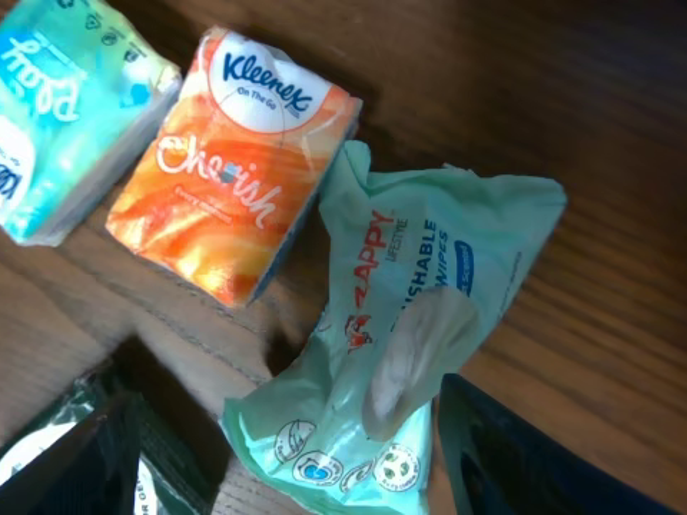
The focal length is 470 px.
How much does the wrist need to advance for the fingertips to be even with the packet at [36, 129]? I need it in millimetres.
71 millimetres
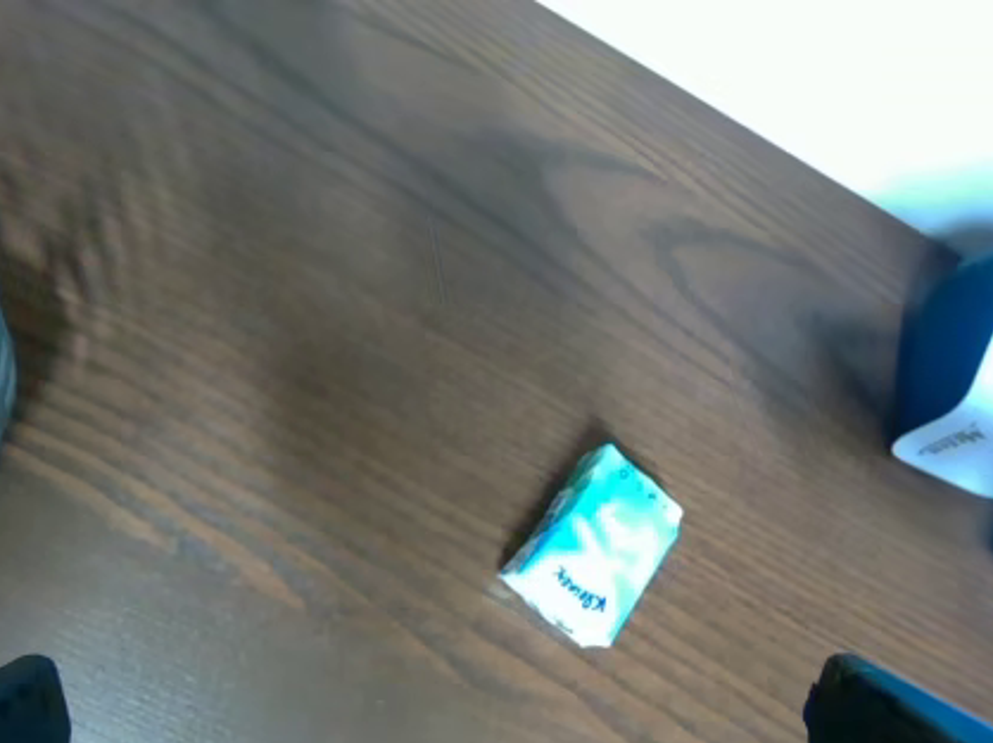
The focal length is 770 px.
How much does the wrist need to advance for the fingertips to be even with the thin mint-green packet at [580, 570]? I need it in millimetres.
197 millimetres
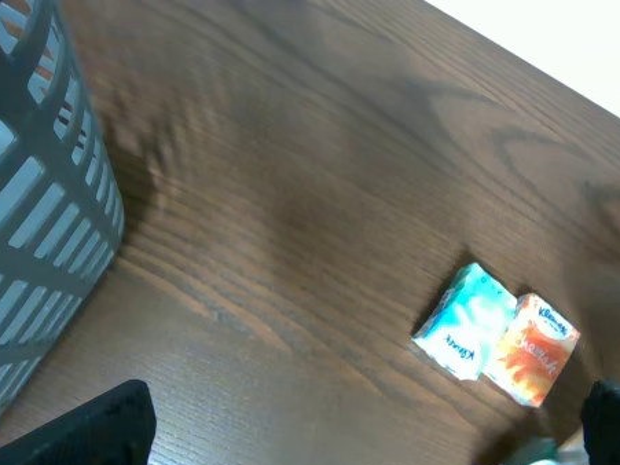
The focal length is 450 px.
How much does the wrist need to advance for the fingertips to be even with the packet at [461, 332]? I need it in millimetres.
198 millimetres
